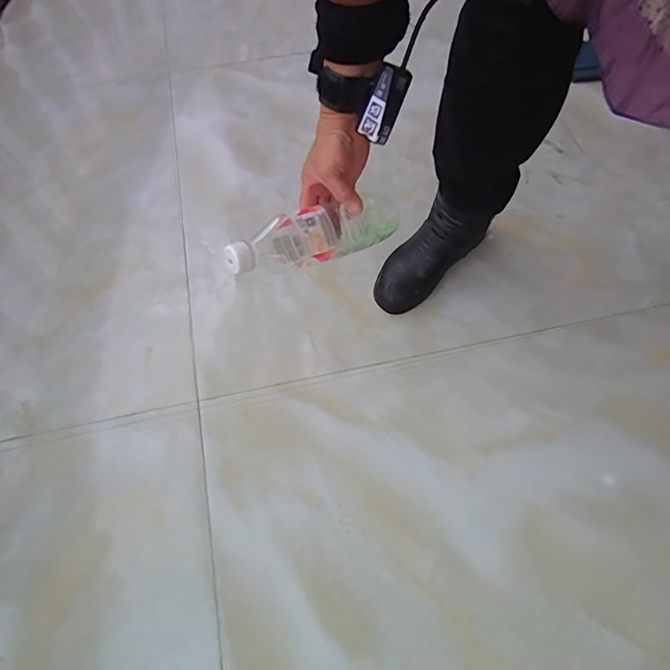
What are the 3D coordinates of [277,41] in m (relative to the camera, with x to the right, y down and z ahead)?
(-0.136, -0.690, 1.093)

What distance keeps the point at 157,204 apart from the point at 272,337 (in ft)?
1.207

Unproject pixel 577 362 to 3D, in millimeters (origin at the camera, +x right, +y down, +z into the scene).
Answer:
(377, 43, 723)

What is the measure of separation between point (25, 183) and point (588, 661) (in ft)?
3.934

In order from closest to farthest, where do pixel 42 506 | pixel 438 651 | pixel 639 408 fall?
pixel 438 651
pixel 42 506
pixel 639 408

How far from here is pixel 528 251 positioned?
811 millimetres

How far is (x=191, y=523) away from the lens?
613mm

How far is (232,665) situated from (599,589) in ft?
1.535

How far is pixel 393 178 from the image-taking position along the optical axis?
37.14 inches

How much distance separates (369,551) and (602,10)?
65.7 cm

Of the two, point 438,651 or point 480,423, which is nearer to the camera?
point 438,651

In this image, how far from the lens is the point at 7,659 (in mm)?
564

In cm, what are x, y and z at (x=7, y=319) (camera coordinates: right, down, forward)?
(-54.6, -2.6, 77.5)

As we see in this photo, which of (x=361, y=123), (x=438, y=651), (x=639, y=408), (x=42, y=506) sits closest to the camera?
(x=361, y=123)

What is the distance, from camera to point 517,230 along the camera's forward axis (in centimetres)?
83.5

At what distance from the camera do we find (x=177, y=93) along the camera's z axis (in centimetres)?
102.2

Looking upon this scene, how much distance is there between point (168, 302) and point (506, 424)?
57.2 centimetres

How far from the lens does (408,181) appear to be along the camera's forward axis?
0.950 meters

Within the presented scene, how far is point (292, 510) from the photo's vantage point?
626 mm

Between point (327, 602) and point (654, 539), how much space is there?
1.462 feet

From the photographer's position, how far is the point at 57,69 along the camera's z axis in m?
1.156

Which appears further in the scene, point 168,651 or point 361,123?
point 168,651
